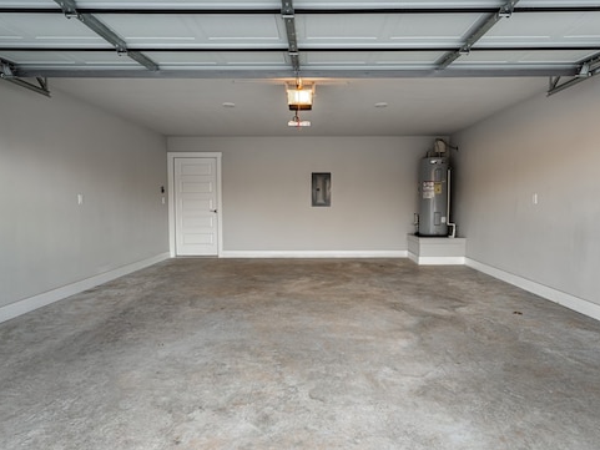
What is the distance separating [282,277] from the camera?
218 inches

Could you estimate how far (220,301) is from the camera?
169 inches

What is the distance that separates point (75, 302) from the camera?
4.25 m

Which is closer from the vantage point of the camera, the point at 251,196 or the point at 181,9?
the point at 181,9

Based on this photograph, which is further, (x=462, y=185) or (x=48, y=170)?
(x=462, y=185)

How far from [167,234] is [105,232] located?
2.14m

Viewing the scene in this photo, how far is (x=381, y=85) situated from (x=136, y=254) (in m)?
4.84

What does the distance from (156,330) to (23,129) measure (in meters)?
2.62

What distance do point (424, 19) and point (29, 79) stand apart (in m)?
4.14

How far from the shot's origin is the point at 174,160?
7.28 m

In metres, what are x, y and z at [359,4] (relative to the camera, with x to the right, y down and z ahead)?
(0.39, -1.44, 2.22)

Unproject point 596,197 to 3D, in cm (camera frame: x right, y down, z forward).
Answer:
(302, -28, 341)

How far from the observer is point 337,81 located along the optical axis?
3.78m

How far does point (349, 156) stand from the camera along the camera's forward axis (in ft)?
23.6

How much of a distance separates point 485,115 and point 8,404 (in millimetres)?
6306

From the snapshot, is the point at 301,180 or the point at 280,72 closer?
the point at 280,72

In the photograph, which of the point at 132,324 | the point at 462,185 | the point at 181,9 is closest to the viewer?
the point at 181,9

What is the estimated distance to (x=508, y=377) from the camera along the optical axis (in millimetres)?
2324

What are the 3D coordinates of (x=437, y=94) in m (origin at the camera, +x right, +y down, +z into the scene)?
(1.71, -1.63, 4.21)

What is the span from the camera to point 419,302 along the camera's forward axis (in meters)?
4.13

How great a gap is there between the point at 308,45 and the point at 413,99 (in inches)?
83.9

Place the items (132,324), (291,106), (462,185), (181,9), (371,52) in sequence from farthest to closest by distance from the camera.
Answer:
(462,185), (291,106), (132,324), (371,52), (181,9)

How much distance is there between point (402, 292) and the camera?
4.58m
